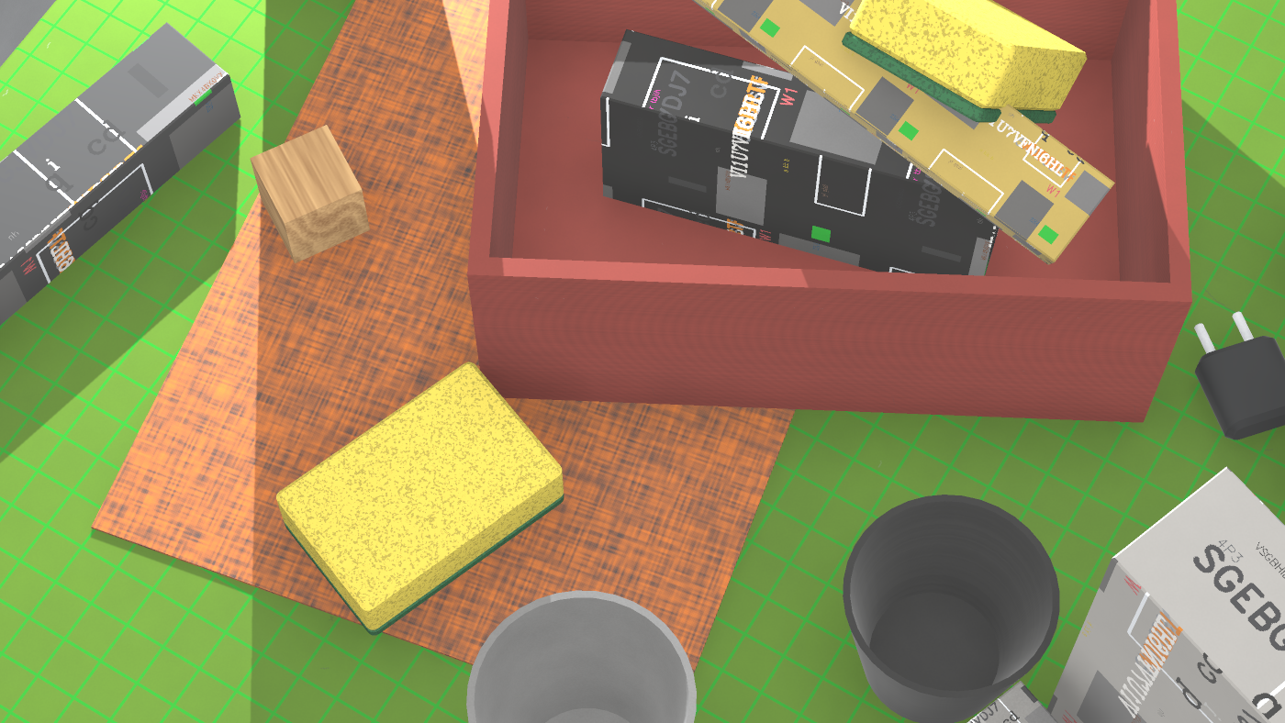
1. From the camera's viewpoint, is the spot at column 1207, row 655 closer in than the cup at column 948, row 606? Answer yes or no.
yes
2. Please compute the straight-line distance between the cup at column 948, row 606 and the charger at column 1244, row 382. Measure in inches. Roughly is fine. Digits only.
7
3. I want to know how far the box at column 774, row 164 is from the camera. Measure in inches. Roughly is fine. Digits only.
46
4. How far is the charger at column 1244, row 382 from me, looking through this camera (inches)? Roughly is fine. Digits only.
47
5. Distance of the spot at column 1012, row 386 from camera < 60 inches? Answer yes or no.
yes
